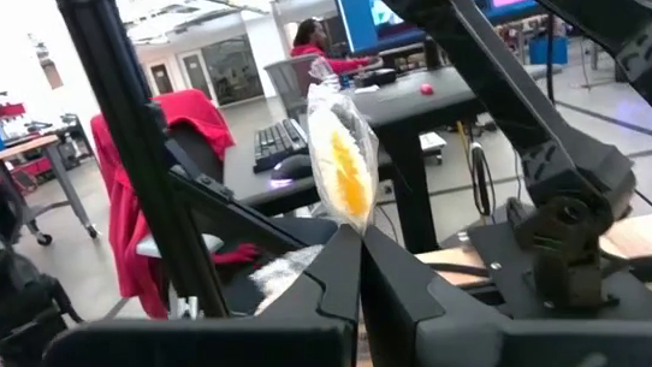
(1) Estimate how far from the lens the point at (621,59) is.
Solution: About 0.27 meters.
(2) Estimate how far from the lens the point at (491,83) is.
Solution: About 0.35 meters.
(3) Estimate how far from the lens the point at (79,249) is.
Solution: About 3.19 meters.
(4) Estimate how far from the lens the point at (463,155) is.
Solution: About 3.33 meters.
